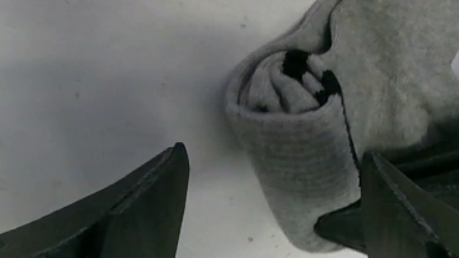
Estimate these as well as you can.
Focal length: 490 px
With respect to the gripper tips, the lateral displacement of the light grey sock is 0.03m right.
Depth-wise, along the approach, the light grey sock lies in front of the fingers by 0.05m.
